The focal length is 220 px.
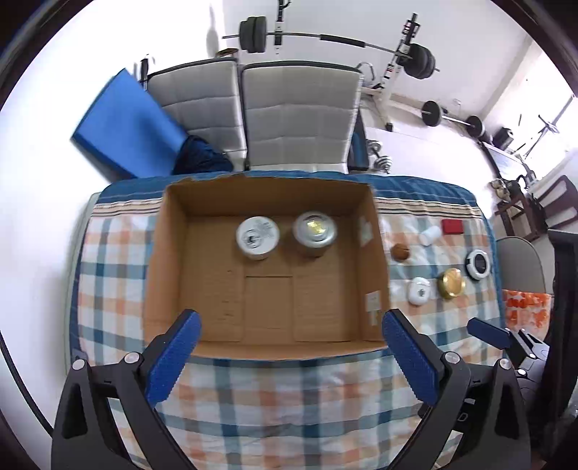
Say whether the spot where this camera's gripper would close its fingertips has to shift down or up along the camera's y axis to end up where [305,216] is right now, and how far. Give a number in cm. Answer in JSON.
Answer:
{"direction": "up", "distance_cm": 8.3}

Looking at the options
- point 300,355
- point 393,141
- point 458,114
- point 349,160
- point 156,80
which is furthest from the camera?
point 458,114

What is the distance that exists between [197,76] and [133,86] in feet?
0.772

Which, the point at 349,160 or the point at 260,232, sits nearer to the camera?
the point at 260,232

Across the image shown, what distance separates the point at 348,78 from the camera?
534 mm

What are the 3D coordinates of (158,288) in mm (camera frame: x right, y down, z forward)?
(-194, 63, 285)

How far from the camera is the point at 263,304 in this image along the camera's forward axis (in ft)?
1.195

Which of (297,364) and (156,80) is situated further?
(156,80)

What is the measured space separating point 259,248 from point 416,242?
32.6 cm

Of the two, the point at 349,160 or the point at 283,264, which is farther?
the point at 349,160

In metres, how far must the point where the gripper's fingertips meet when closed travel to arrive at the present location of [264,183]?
0.244

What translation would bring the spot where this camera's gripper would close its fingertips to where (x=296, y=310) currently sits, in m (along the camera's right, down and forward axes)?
(0.011, 0.073, 0.232)

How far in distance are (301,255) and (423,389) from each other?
0.338 metres

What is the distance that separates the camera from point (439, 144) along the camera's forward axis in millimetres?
1632

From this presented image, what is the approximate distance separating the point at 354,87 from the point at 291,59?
1.428m

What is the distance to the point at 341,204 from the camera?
38.7cm

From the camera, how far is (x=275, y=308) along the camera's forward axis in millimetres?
362

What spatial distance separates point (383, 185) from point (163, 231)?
44.6cm

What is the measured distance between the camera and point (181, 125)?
0.735 meters

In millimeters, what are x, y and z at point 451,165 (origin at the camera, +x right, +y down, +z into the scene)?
(1497, -739, 1547)

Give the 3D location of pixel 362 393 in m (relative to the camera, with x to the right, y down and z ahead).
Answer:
(0.128, 0.261, 0.313)

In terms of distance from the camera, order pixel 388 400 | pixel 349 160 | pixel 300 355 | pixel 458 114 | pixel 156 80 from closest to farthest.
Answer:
1. pixel 300 355
2. pixel 388 400
3. pixel 156 80
4. pixel 349 160
5. pixel 458 114

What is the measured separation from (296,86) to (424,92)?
212.0 centimetres

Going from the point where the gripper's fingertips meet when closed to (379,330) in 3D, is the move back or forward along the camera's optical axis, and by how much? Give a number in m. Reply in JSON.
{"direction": "forward", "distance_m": 0.159}

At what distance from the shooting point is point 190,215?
1.320 feet

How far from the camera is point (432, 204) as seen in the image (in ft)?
1.441

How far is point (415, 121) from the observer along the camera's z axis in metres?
1.725
